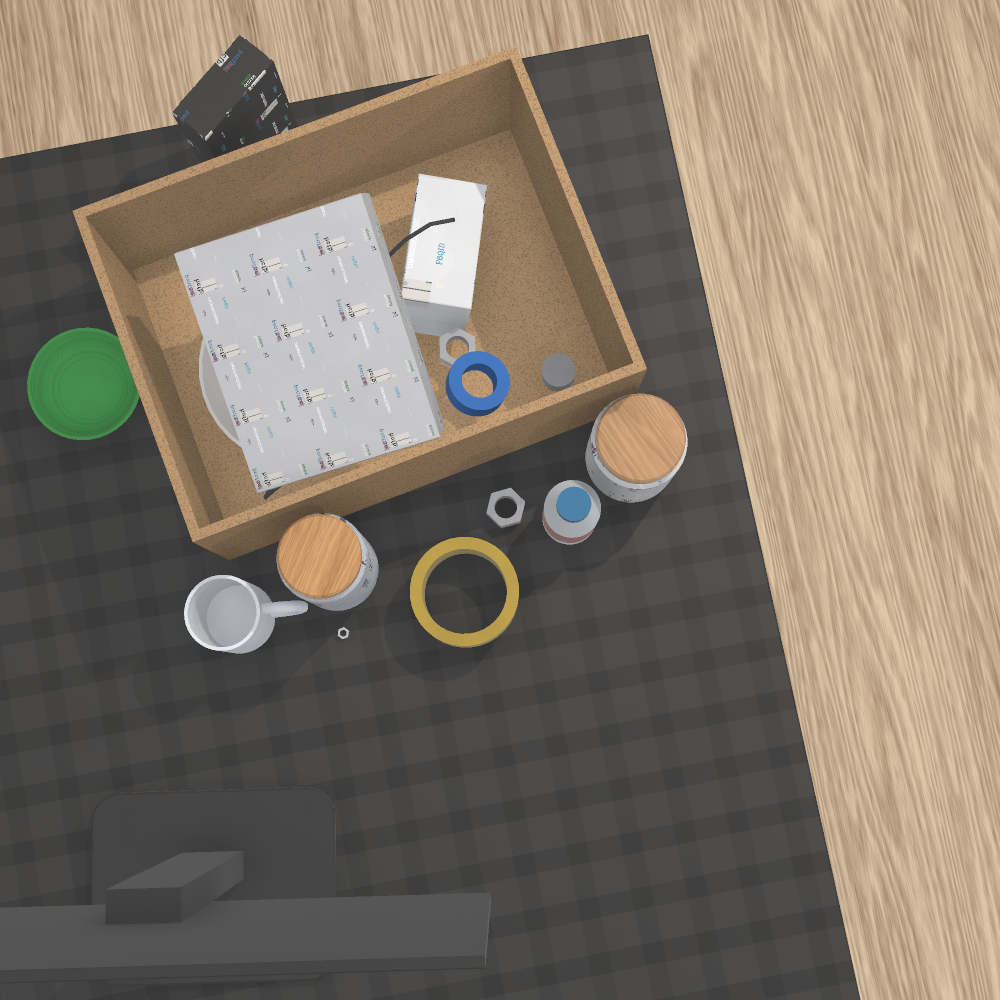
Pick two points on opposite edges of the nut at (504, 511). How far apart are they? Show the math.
True size: about 3.7 cm
Edges: (500, 527), (510, 488)
Size in the image = sqrt((510 - 500)^2 + (527 - 488)^2) = 40 px
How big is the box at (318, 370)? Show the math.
True size: about 20.5 cm
Edges: (271, 222), (349, 464)
Size in the image = sqrt((349 - 271)^2 + (464 - 222)^2) = 254 px
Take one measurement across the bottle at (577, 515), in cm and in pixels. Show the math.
True size: about 4.8 cm
Edges: (546, 499), (595, 524)
Size in the image = sqrt((595 - 546)^2 + (524 - 499)^2) = 55 px
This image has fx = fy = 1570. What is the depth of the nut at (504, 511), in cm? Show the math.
Distance = focal length * true size / size in the image = 1570 * 3.7 / 40 = 145.2 cm
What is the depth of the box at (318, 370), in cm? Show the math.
Distance = focal length * true size / size in the image = 1570 * 20.5 / 254 = 126.7 cm
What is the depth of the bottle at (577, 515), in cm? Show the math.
Distance = focal length * true size / size in the image = 1570 * 4.8 / 55 = 137.0 cm
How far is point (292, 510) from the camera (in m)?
1.32
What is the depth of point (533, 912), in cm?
141.0
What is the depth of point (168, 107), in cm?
244.3
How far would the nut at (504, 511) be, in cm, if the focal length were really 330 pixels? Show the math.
Distance = focal length * true size / size in the image = 330 * 3.7 / 40 = 30.5 cm
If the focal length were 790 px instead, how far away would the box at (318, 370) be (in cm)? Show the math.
Distance = focal length * true size / size in the image = 790 * 20.5 / 254 = 63.8 cm
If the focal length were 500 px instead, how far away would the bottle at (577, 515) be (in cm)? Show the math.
Distance = focal length * true size / size in the image = 500 * 4.8 / 55 = 43.6 cm
